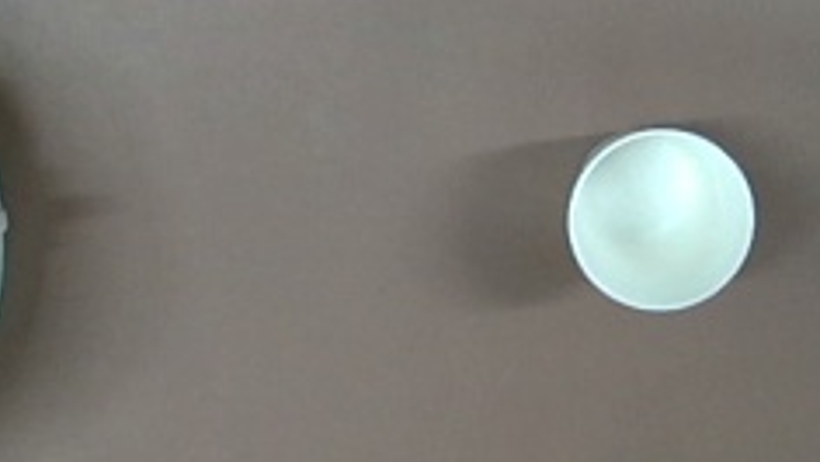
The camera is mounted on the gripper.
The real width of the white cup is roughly 8 centimeters.
